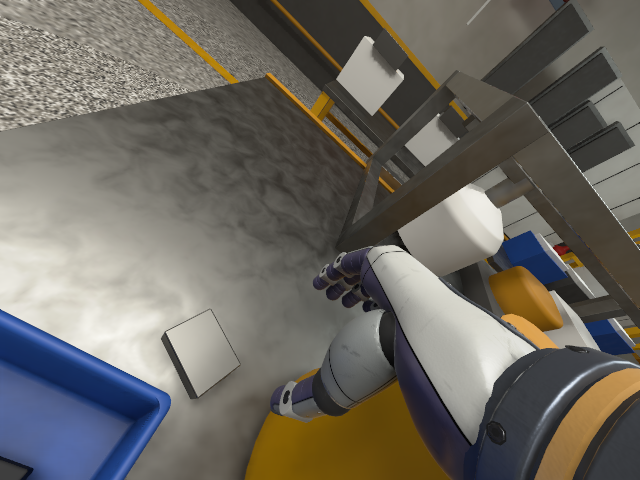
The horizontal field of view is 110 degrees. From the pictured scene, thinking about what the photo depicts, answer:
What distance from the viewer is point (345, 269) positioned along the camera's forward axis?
0.173 meters

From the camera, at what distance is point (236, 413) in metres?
0.312

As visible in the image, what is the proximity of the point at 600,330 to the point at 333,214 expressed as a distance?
3.347 m

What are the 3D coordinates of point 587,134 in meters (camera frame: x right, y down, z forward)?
(3.735, -1.473, 3.141)

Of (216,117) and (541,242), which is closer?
(216,117)

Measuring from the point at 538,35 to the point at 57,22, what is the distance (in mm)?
4650

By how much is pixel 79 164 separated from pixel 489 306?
46.93 inches

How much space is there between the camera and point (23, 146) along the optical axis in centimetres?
32.1

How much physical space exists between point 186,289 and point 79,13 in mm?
2610

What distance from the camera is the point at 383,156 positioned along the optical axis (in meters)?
1.006

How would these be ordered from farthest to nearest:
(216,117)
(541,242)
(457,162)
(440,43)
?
(440,43) → (541,242) → (216,117) → (457,162)

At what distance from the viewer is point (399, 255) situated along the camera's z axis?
0.398 feet

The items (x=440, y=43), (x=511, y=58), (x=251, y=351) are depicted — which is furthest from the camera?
(x=440, y=43)

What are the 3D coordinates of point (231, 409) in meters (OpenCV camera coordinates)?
(-0.122, 0.234, 0.311)

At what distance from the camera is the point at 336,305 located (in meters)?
0.518

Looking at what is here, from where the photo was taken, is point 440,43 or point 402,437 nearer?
point 402,437

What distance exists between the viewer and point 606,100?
2.961m

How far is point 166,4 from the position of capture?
236.3cm

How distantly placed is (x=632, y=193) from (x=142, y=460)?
6.073 m

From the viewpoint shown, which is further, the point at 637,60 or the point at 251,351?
the point at 637,60

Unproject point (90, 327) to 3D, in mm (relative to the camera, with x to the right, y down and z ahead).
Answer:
(-276, 105, 271)

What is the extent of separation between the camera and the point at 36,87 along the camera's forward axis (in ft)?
3.918

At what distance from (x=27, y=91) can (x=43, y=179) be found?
155.7cm
